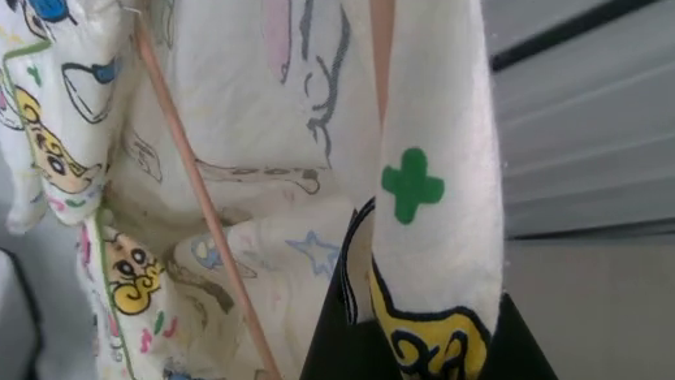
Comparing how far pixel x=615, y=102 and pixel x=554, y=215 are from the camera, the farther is pixel x=554, y=215.
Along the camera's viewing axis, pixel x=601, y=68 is 101 cm out.
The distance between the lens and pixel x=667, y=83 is 96 cm.
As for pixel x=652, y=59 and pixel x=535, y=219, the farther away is pixel x=535, y=219.
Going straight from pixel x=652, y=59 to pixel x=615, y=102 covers 15 cm.
